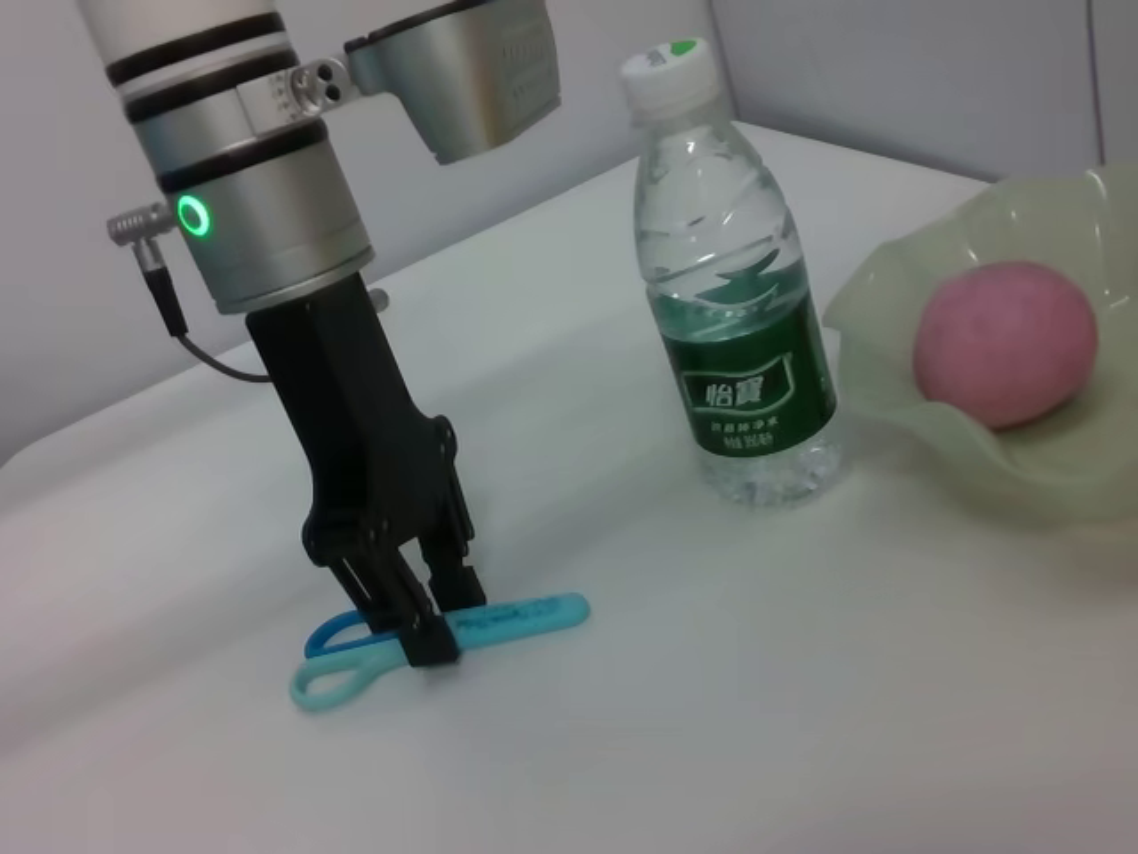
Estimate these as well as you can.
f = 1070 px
Input: Is the width of the bottle small enough for fingers that open to 14 centimeters? Yes or no?
Output: Yes
Input: Keeping the bottle where it is, which way must the scissors be moved to reach it, right or left?
Output: Right
Input: The scissors won't move. To reach it, does the bottle go up or down in the image?
Output: Down
